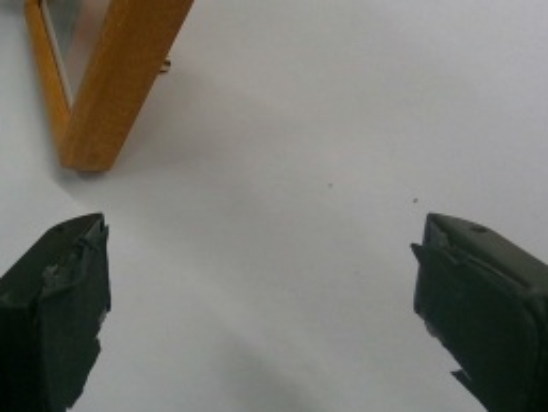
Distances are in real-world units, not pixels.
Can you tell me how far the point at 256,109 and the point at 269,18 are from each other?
0.272ft

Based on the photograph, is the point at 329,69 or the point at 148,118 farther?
the point at 329,69

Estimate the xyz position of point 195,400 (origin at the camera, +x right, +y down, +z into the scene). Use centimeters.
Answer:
(-2.4, 6.0, 14.0)

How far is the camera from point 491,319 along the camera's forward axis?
0.264ft

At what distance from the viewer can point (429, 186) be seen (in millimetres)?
211

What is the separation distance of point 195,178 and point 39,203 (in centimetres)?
6.3

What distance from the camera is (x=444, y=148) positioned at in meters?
0.228

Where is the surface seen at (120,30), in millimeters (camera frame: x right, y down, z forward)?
(-49, -56, 144)

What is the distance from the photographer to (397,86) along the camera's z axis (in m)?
0.253

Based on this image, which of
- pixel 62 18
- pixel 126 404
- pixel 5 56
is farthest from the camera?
pixel 5 56

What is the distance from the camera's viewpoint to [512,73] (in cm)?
27.7

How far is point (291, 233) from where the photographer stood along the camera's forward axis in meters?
0.183

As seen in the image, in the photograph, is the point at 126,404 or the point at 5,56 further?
the point at 5,56

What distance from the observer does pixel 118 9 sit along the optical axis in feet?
0.467

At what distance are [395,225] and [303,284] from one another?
0.050 meters

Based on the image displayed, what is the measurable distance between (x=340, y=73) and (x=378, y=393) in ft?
0.541

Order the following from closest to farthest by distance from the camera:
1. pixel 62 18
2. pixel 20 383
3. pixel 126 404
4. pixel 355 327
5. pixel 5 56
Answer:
1. pixel 20 383
2. pixel 126 404
3. pixel 355 327
4. pixel 62 18
5. pixel 5 56

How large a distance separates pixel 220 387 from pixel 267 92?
0.477ft

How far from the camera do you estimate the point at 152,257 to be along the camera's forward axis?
0.167m

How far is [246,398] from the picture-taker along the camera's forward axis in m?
0.143

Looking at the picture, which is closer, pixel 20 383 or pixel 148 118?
pixel 20 383

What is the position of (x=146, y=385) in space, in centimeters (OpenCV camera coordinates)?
(-4.0, 5.6, 13.9)

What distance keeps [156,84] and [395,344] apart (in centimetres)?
15.9
